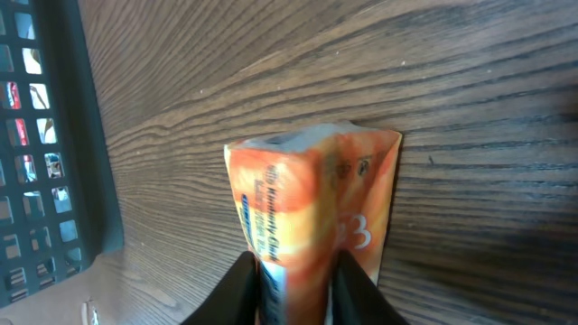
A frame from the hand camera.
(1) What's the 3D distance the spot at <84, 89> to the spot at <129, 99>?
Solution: My estimate is 11.8 cm.
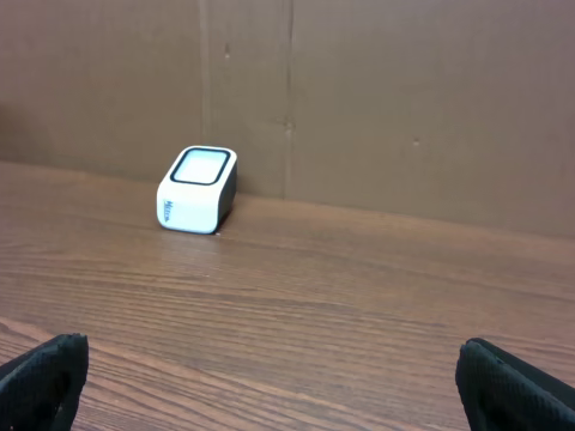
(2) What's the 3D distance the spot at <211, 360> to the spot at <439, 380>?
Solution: My estimate is 19.0 cm.
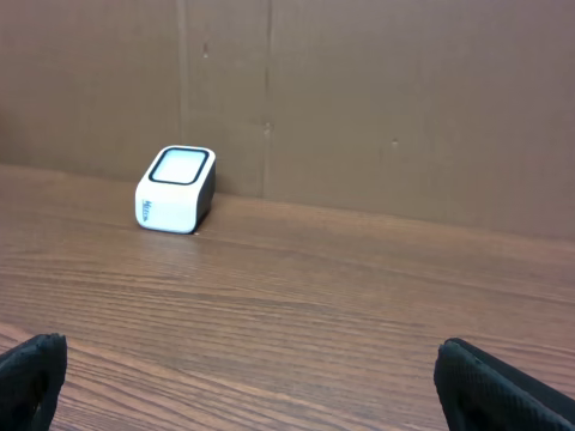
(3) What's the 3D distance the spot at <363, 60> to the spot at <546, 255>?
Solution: My estimate is 35.3 cm.
